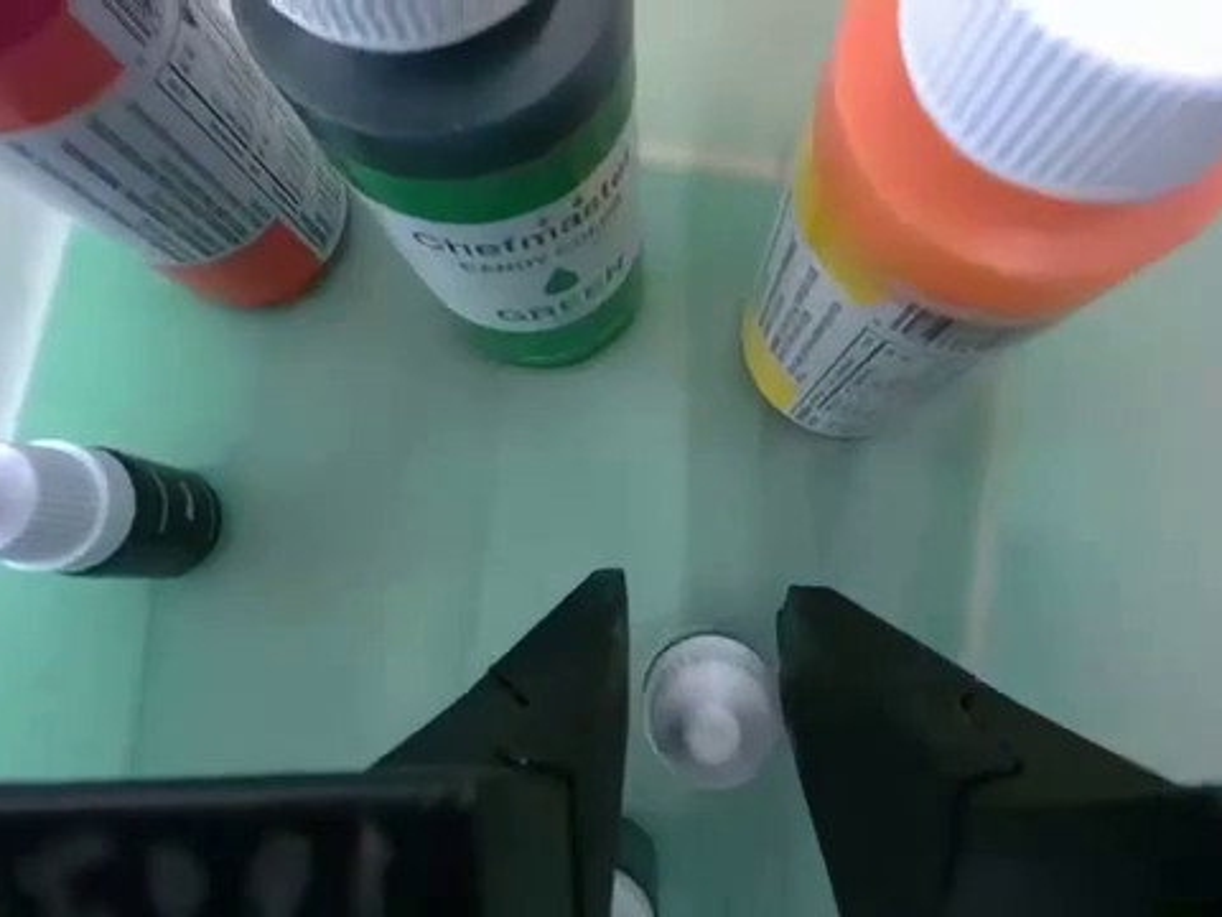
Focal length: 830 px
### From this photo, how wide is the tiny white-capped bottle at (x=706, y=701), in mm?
I'd estimate 15 millimetres.

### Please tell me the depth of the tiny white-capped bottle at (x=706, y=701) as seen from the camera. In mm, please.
The depth is 92 millimetres.

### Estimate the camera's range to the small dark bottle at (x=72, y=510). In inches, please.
That's 4.2 inches.

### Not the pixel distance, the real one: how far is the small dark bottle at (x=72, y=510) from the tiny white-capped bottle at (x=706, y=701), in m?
Close to 0.084 metres.

